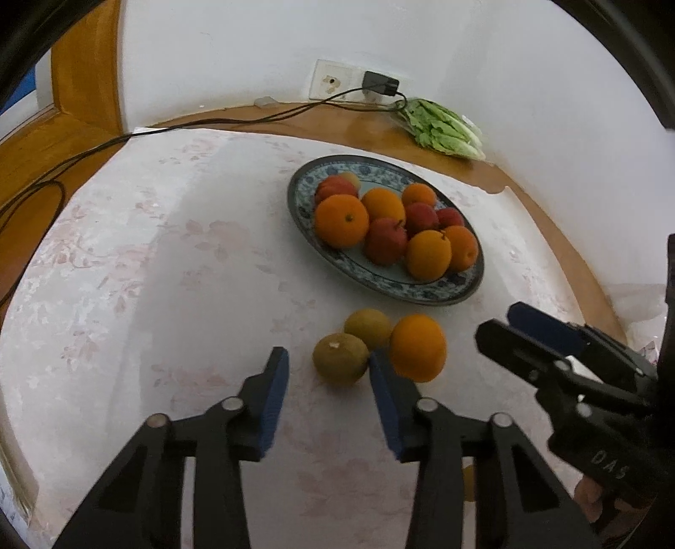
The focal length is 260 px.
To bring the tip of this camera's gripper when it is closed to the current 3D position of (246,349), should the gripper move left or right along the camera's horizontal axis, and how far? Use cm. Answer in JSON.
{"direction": "left", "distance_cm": 4.2}

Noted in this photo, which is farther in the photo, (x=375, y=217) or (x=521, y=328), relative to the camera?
(x=375, y=217)

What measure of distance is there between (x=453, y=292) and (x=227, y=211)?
17.7 cm

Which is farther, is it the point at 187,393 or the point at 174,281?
the point at 174,281

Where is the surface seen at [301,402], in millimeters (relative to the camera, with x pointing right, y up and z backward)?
(-12, -57, -120)

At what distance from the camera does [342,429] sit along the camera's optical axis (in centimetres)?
11.6

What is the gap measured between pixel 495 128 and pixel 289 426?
2.466ft

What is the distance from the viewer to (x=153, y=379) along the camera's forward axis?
0.104 meters

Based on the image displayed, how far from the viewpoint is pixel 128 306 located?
4.71 inches

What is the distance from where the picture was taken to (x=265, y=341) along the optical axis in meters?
0.133

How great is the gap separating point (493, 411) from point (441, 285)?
4.00 inches

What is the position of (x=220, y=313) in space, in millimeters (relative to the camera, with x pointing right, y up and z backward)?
(-59, -14, -135)

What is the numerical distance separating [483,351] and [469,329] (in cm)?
7.3

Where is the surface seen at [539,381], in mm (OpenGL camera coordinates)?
(90, -39, -77)

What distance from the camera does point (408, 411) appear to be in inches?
2.97

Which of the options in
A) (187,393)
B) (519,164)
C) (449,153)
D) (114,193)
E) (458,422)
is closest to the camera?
(458,422)

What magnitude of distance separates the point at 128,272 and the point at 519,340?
0.221 m

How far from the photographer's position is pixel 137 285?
12.9cm

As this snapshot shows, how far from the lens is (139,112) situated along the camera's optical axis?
0.232 metres

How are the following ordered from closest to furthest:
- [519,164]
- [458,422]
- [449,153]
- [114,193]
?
[458,422] → [114,193] → [449,153] → [519,164]

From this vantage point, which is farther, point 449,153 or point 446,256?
point 449,153

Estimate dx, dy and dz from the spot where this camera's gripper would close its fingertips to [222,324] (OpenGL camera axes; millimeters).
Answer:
(-56, 15, -1)

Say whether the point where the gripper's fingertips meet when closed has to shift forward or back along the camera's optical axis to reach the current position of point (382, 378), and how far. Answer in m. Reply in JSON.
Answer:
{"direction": "back", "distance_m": 0.034}

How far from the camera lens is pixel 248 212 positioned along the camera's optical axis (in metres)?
0.184

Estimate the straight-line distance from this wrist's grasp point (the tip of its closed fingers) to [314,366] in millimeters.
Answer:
9

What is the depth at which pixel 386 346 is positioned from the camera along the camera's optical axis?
135 millimetres

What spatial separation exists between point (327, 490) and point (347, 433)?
0.032m
